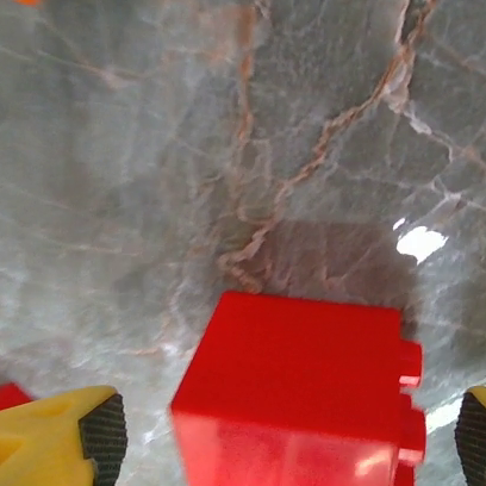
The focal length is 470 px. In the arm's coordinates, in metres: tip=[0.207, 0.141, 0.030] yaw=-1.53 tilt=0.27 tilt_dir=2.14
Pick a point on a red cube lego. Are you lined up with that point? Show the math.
Red cube lego: pixel (301, 407)
Spot straight below the gripper: (290, 407)
Gap right in the picture ≈ 0.004 m
Gap up in the picture ≈ 0.013 m
Picture right, in the arm's axes = (cos(yaw), sin(yaw)) = (cos(-1.53), sin(-1.53)) = (0.041, -0.999)
Picture up, in the arm's axes = (-sin(yaw), cos(yaw)) = (0.999, 0.041)
Move = gap right × picture right + gap up × picture up = 0.004 × (0.041, -0.999) + 0.013 × (0.999, 0.041) = (0.013, -0.003) m
Target = tip + move = (0.207, 0.141) + (0.013, -0.003) = (0.220, 0.138) m
Length of the move = √(0.013² + (-0.003)²) = 0.013 m
Lined up (within 0.02 m)? 0.013 < 0.02, so yes
